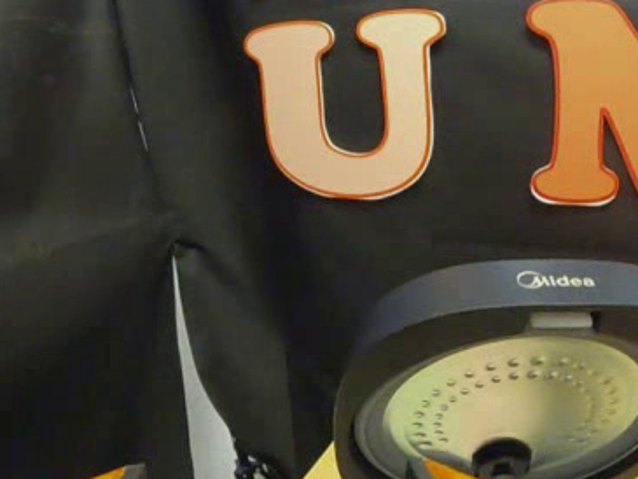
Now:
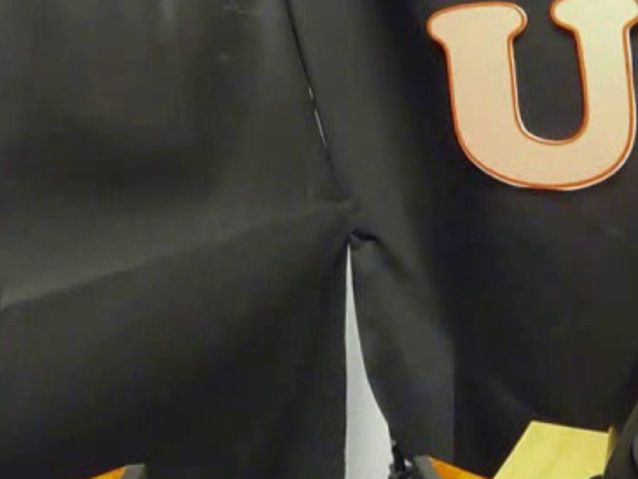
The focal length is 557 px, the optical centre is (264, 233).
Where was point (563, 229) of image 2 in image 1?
[371, 237]
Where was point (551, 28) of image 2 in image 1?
[356, 46]
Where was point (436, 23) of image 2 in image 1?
[251, 41]
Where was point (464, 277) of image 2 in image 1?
[283, 281]
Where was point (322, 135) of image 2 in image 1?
[146, 149]
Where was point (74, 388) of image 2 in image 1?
out of view
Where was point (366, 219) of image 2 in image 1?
[189, 228]
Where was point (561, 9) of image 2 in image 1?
[367, 27]
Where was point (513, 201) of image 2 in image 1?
[324, 210]
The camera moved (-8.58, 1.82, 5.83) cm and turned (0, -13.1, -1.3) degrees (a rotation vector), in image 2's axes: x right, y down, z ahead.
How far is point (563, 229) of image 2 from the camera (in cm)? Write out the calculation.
In image 1: (371, 237)
Lens distortion: too large to triangulate
Depth by eye: about 73.9 cm
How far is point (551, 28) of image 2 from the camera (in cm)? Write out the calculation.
In image 1: (356, 46)
Lens distortion: too large to triangulate
Depth by eye: about 67.0 cm
